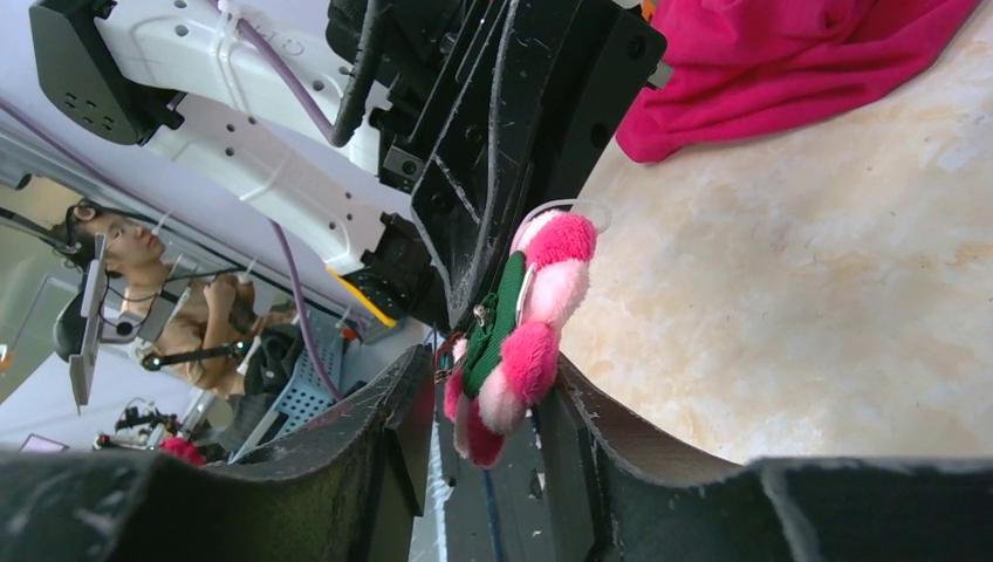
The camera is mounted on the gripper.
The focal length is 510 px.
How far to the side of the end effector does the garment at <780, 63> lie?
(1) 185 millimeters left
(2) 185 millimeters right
(2)

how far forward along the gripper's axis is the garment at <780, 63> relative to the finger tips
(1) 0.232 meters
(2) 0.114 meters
(1)

